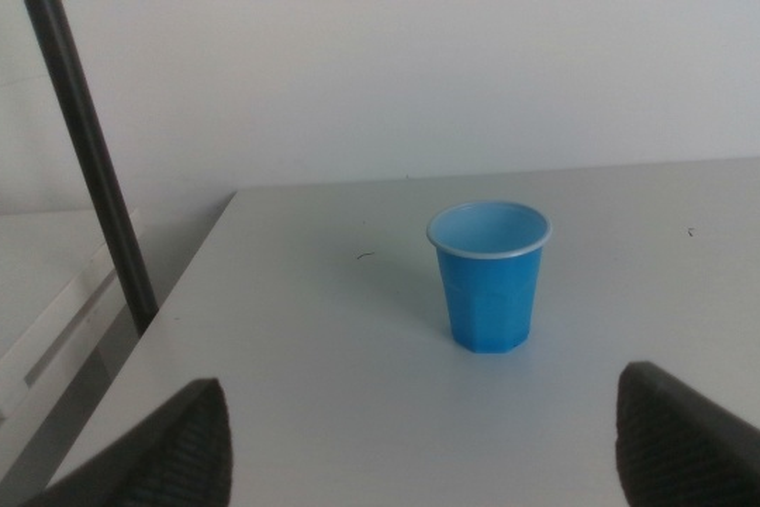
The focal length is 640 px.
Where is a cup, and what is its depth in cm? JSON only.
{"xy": [489, 275], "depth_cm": 35.2}
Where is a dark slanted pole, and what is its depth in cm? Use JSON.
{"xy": [95, 161], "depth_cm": 45.4}
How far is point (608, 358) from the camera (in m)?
0.376
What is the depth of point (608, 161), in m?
0.628
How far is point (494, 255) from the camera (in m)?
0.342
